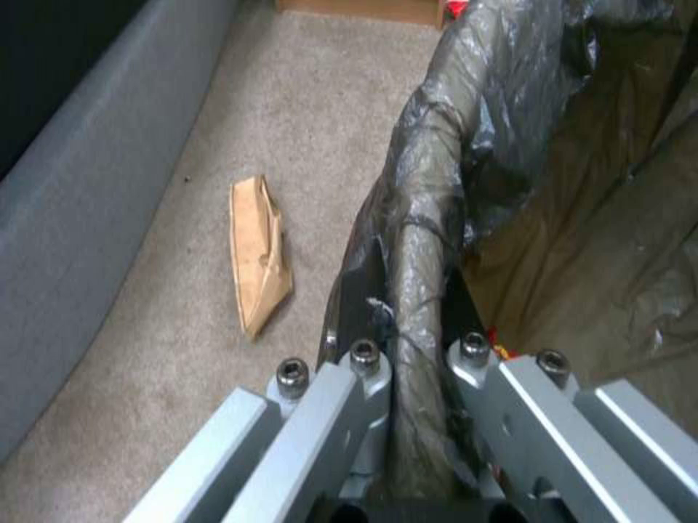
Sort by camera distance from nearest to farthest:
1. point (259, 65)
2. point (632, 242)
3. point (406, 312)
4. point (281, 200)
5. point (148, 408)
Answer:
point (406, 312), point (632, 242), point (148, 408), point (281, 200), point (259, 65)

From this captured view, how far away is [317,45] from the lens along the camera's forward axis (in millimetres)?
819

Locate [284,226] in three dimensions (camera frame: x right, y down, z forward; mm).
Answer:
(-108, -51, 609)

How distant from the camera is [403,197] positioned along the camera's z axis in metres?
0.12

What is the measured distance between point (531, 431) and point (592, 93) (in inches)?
6.32

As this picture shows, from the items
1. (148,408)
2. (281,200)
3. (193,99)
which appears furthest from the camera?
(193,99)

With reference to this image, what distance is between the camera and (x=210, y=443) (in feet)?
0.23

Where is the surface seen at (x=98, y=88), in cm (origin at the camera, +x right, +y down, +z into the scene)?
(-33.7, -18.2, 47.5)

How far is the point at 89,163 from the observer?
0.47 metres

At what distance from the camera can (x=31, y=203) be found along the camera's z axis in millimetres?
409

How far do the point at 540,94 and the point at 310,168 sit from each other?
542 mm

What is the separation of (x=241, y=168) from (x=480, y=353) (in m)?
0.64

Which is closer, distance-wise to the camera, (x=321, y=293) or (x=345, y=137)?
(x=321, y=293)

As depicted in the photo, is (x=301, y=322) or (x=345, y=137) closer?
(x=301, y=322)

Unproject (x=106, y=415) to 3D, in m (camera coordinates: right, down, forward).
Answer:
(-0.334, 0.153, 0.488)

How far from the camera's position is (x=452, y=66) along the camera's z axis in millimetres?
129

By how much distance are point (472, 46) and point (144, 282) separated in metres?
0.59

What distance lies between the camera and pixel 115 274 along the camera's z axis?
0.55 m

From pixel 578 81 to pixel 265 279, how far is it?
0.41 meters

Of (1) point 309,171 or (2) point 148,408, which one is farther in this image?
(1) point 309,171

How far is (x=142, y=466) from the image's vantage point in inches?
18.10

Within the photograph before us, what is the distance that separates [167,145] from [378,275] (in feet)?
2.10

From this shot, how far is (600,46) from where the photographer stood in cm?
15.4
